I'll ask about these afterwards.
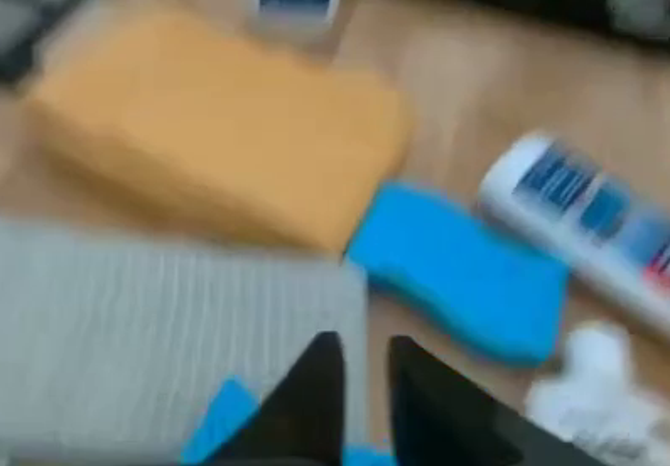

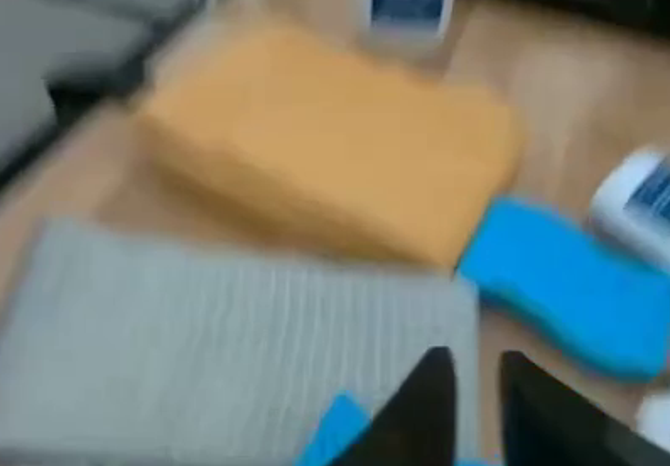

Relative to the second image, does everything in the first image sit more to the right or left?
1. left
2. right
1
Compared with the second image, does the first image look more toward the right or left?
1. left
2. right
2
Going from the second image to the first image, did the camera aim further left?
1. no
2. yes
1
